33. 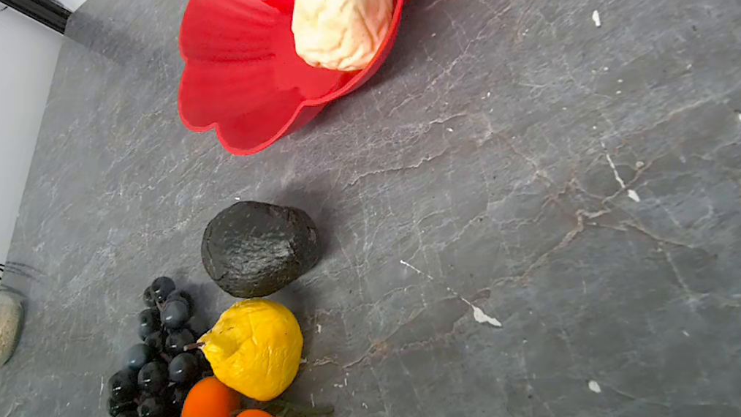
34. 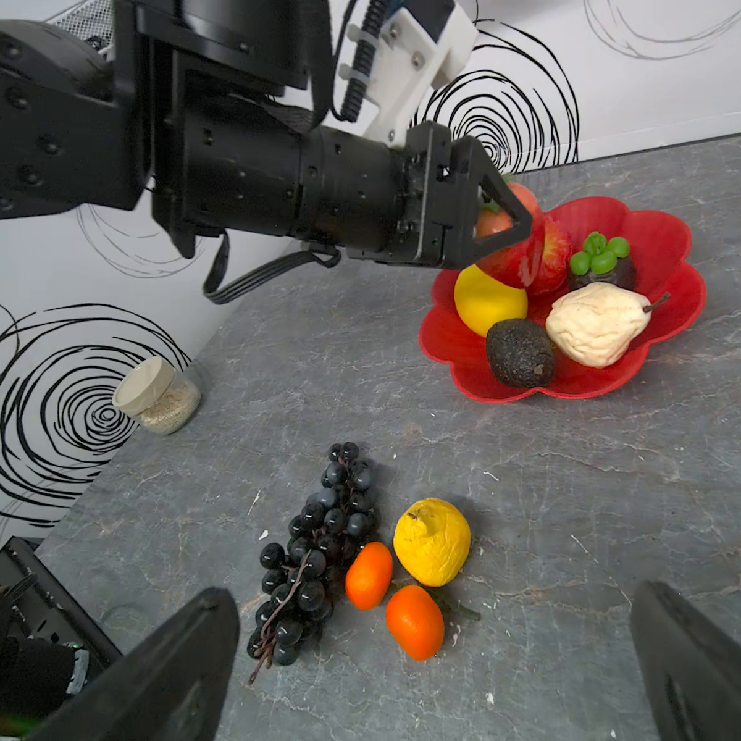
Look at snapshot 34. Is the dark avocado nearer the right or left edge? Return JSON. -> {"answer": "right"}
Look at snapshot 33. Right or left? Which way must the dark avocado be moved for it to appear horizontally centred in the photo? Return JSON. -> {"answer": "right"}
